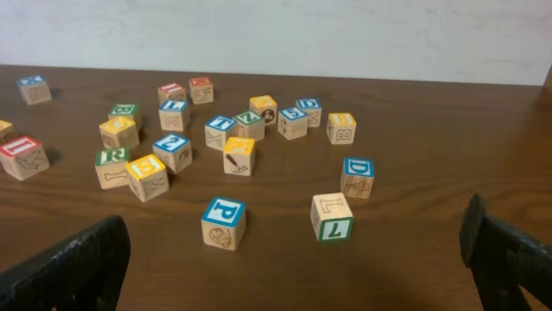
(1) Compute the distance from the fingertips to the yellow-faced cube at pixel x=147, y=169. Use meters. No need to be exact.
Solution: 0.27
